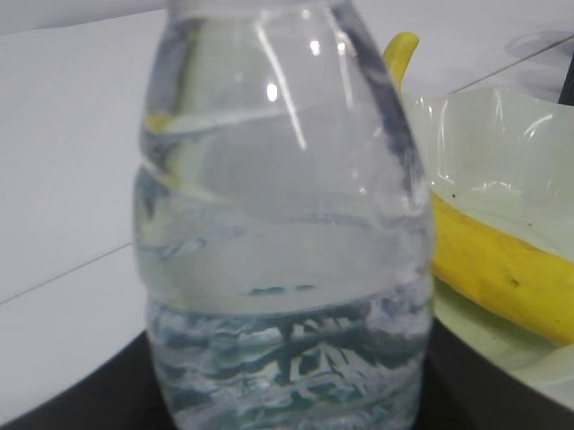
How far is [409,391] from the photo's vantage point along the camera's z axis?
0.093 metres

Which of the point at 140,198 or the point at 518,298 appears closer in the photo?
the point at 518,298

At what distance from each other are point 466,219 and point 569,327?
0.215 feet

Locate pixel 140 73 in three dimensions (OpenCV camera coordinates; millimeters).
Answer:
(-170, -148, 514)

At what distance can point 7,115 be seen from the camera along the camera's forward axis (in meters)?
0.431

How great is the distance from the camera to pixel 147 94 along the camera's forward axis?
460mm

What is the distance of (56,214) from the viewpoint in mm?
300

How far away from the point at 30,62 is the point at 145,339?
0.583 meters

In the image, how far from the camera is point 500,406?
6.6cm

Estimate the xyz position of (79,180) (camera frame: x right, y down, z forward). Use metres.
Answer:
(-0.156, -0.015, 0.333)

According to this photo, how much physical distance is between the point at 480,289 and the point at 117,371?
17.0cm

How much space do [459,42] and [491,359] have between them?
1.649 ft

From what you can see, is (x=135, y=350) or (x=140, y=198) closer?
(x=135, y=350)

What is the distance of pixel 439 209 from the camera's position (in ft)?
0.749

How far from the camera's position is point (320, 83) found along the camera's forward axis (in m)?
0.440

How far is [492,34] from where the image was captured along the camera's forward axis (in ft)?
2.028

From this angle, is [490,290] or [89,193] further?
[89,193]
